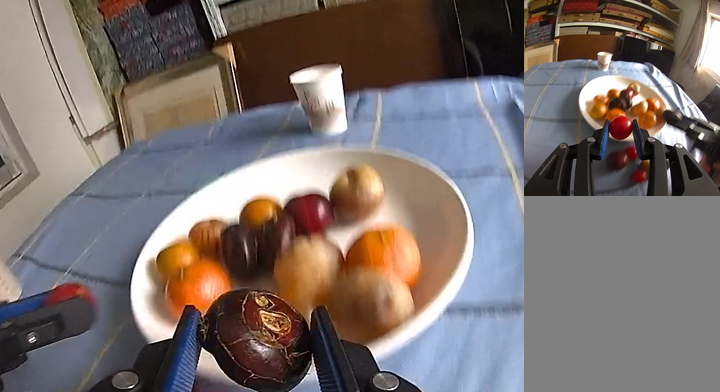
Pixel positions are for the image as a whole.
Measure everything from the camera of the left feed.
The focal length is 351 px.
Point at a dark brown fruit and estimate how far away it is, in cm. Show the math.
Pixel: (260, 341)
Opposite edges: (210, 307), (305, 374)
Apparent span = sqrt((305 - 210)^2 + (374 - 307)^2) = 116 px
Actual span: about 3.9 cm
Depth = focal length * actual span / apparent span = 351 * 3.9 / 116 = 11.8 cm
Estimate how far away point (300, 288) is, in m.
0.196
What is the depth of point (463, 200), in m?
0.212
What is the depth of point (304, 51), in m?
1.163
